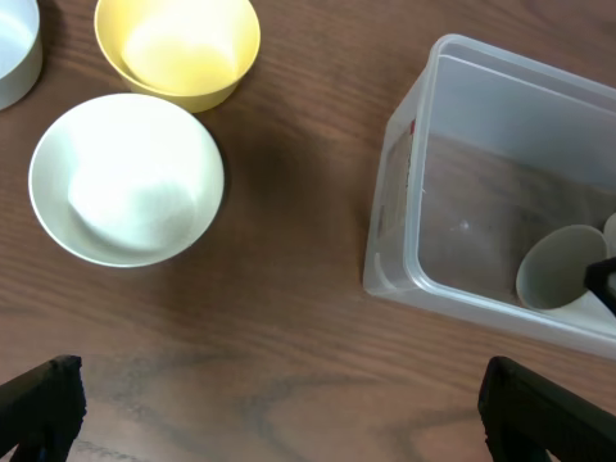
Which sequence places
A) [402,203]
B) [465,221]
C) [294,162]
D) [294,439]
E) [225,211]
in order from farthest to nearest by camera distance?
[465,221]
[294,162]
[225,211]
[294,439]
[402,203]

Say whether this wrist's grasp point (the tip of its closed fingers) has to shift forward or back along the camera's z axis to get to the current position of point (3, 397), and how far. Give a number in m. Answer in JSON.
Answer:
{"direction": "back", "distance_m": 0.025}

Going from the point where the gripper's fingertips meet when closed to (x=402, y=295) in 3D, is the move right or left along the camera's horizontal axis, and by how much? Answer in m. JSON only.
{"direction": "right", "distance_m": 0.072}

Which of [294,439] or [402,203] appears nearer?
[402,203]

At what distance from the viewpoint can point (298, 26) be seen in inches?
15.15

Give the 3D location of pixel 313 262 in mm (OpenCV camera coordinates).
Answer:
(4, 24, 327)

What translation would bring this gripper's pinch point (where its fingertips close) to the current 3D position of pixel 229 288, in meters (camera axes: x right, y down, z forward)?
(-0.050, 0.008, 0.209)

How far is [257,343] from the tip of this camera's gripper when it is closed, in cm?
21.2

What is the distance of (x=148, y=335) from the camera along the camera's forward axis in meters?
0.28

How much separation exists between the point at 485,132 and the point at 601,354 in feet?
0.70

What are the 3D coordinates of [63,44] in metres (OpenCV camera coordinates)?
(-0.196, -0.150, 0.318)

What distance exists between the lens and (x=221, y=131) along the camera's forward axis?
0.34 m

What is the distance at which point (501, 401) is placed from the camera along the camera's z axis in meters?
0.09

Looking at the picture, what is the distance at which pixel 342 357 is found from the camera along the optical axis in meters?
0.31

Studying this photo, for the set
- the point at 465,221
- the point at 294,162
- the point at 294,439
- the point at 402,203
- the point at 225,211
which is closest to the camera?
the point at 402,203

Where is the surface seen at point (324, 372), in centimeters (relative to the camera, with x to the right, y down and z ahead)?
(1.1, 10.4, 30.7)

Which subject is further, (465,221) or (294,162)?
(465,221)

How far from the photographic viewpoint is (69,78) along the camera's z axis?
312 millimetres

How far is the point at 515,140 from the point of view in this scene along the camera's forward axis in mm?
385

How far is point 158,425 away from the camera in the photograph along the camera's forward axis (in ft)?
0.88

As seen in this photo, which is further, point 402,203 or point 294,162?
point 294,162

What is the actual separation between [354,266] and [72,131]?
0.23 meters

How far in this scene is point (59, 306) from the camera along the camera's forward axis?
0.27 metres

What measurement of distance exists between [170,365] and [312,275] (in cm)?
12.2

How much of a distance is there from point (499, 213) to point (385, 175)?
0.13 m

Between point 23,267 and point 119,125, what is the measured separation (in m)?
0.12

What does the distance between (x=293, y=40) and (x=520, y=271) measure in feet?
0.94
